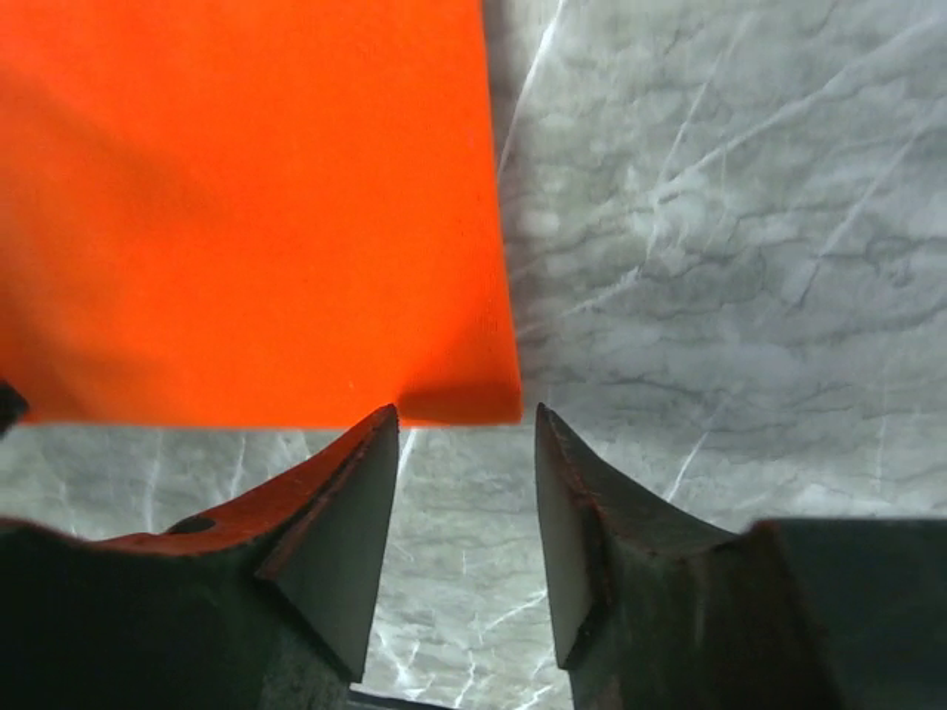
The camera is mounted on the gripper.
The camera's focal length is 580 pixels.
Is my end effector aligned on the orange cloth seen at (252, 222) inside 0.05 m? no
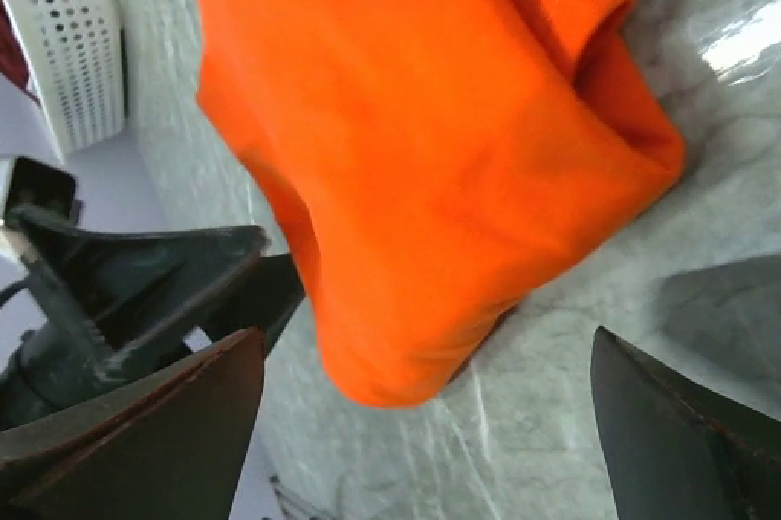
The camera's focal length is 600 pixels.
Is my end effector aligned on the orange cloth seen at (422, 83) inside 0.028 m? no
